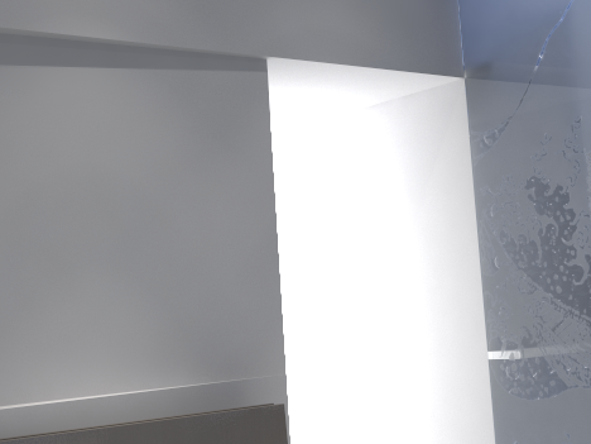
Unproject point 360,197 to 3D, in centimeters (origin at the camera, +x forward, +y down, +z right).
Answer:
(507, -11, 30)

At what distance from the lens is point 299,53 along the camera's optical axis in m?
4.01

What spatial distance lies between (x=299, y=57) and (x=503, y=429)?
1623 millimetres

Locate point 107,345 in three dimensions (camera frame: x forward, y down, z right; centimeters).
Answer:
(350, 38, -57)

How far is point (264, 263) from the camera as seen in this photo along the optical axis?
3859 mm

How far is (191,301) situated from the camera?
12.1 ft

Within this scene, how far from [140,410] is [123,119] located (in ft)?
2.99

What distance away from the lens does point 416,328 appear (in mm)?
4763

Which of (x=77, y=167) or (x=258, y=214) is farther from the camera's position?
(x=258, y=214)

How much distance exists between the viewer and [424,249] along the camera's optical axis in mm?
4713

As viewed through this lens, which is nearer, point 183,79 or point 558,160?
point 183,79

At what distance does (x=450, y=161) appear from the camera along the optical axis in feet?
15.0

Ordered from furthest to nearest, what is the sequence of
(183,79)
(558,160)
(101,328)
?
1. (558,160)
2. (183,79)
3. (101,328)

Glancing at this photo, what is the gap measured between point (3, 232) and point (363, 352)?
7.03 feet

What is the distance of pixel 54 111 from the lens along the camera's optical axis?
11.4 ft

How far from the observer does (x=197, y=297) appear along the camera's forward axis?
3697 millimetres

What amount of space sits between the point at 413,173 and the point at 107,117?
1.62m

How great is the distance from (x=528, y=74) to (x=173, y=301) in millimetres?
1602

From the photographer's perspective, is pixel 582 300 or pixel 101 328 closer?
pixel 101 328

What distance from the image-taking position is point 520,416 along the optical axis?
13.9 ft

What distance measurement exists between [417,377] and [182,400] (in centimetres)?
147

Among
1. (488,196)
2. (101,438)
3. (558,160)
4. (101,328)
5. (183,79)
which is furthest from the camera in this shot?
(488,196)

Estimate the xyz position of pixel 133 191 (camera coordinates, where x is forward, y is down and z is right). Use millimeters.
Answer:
(3605, -98, -515)
